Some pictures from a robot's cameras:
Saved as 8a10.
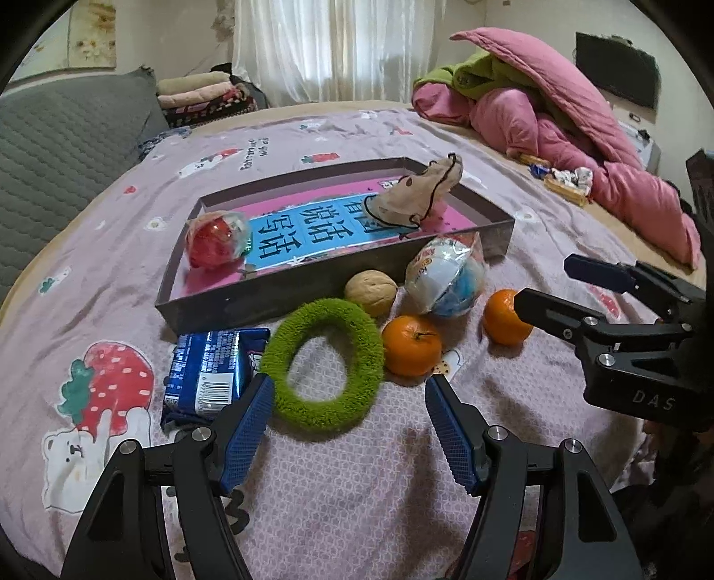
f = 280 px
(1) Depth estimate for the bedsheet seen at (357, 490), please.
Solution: around 11.0 cm
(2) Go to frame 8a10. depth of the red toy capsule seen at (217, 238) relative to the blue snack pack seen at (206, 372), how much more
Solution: around 6.1 cm
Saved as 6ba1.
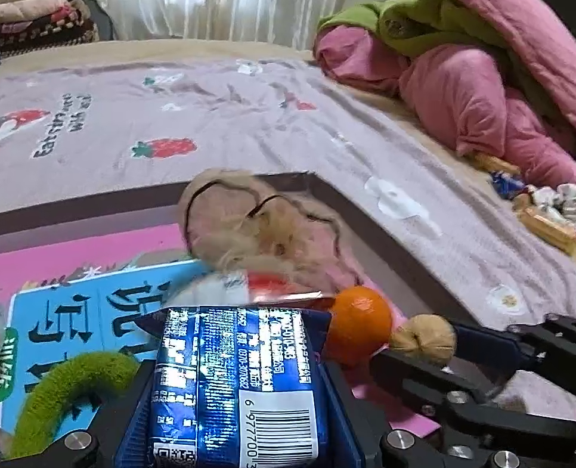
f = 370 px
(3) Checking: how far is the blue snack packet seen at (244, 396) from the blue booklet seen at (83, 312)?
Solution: around 13.6 cm
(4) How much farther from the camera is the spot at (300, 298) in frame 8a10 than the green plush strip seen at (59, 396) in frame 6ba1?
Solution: 7.1 cm
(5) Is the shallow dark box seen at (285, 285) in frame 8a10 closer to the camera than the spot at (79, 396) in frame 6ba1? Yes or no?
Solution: no
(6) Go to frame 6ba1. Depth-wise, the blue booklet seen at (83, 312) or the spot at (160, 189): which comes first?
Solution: the blue booklet seen at (83, 312)
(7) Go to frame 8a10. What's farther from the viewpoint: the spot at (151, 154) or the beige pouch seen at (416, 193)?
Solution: the spot at (151, 154)
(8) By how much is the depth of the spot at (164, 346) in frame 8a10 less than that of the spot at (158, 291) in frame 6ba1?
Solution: 3.8 cm
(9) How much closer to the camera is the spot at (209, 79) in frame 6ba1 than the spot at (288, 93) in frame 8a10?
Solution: 134.5 cm
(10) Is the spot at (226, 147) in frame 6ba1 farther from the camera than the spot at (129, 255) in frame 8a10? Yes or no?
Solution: yes
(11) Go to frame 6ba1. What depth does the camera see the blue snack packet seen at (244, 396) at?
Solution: around 9.1 cm
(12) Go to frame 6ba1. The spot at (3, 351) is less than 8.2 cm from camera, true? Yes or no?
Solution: no
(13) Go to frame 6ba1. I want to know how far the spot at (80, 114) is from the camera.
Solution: around 44.3 cm
